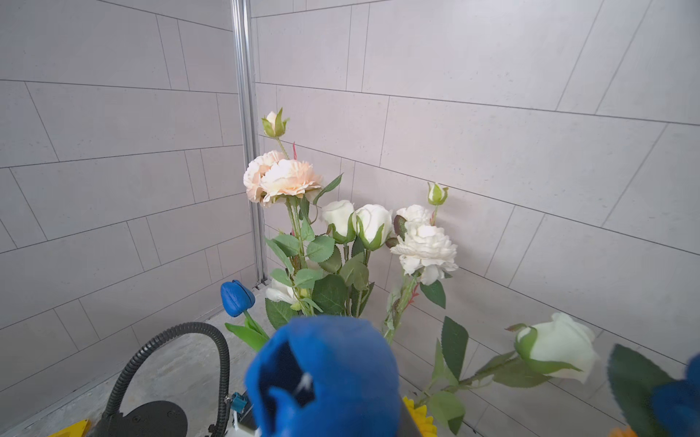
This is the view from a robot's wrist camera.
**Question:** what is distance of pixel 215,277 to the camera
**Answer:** 78.2 cm.

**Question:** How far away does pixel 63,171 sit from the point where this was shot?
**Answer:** 45.5 cm.

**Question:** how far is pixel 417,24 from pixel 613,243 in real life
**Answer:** 38.5 cm.

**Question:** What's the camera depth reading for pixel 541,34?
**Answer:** 29.2 cm.

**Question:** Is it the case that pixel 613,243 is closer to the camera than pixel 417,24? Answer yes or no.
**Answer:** Yes.

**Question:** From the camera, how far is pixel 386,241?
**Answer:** 35.2 cm.

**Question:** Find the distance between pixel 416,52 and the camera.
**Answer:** 37.5 cm.

